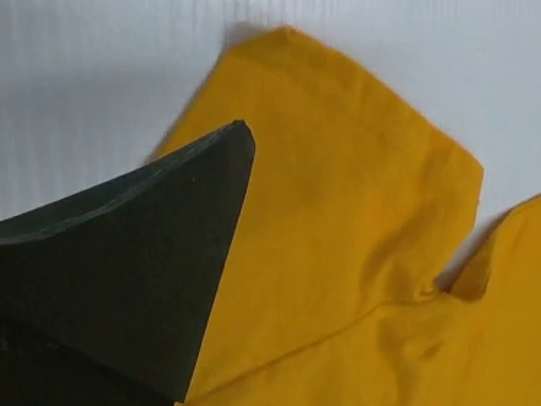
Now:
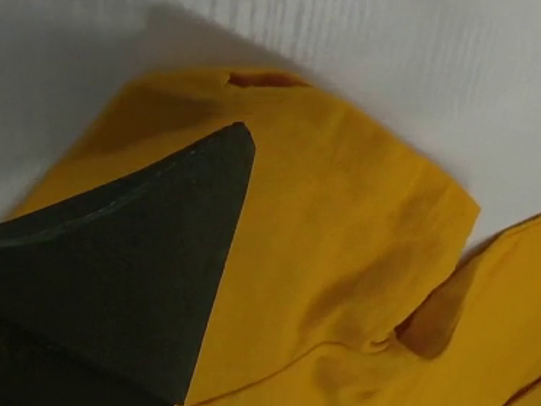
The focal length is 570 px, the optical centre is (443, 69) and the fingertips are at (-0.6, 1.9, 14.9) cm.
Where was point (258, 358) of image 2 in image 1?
[332, 309]
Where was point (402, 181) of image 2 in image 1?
[417, 141]
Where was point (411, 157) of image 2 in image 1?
[419, 117]
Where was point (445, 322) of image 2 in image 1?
[479, 280]
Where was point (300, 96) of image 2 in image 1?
[332, 63]
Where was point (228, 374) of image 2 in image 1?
[310, 323]
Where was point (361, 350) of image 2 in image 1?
[414, 299]
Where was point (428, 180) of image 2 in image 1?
[437, 139]
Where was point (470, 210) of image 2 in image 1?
[475, 169]
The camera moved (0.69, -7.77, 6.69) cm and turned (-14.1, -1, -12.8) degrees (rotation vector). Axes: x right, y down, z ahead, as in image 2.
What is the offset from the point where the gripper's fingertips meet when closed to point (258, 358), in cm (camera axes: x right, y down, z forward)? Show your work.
Match in image 1: (332, 309)
Lens distortion: small
With the camera's turn undone = (332, 309) rotated by (14.1, 1, 12.8) degrees = (317, 130)
Disparity in y = 130 - 358 = -228 px
Pixels from centre = 130 - 69 = 61 px
Depth = (focal length × move down - pixels from centre × move ahead) / disparity = (570 × (-7.77) - 61 × 6.69) / (-228) = (-4428.9 - 408.09) / (-228) = -4836.99 / (-228) = 21.2 cm
Right of the camera ≈ -7.0 cm
Down from the camera ≈ 10.9 cm
Offset = (right, down, depth) - fingertips = (-7.0, 10.9, 21.2) - (-0.6, 1.9, 14.9) = (-6.4, 9.0, 6.3) cm
Between the fingers? no
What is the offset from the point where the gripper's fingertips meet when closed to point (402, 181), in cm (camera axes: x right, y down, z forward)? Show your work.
Match in image 1: (417, 141)
Lens distortion: small
With the camera's turn undone = (417, 141) rotated by (14.1, 1, 12.8) degrees = (427, -5)
Disparity in y = -5 - 181 = -186 px
Pixels from centre = -5 - 69 = -74 px
Depth = (focal length × move down - pixels from centre × move ahead) / disparity = (570 × (-7.77) - (-74) × 6.69) / (-186) = (-4428.9 - (-495.06)) / (-186) = -3933.84 / (-186) = 21.1 cm
Right of the camera = (x - centre x) × depth / focal length = (402 - 443) × 21.1 / 570 = -1.5 cm
Down from the camera = (y - centre y) × depth / focal length = (181 - 69) × 21.1 / 570 = 4.1 cm
Offset = (right, down, depth) - fingertips = (-1.5, 4.1, 21.1) - (-0.6, 1.9, 14.9) = (-0.9, 2.2, 6.2) cm
Between the fingers? no
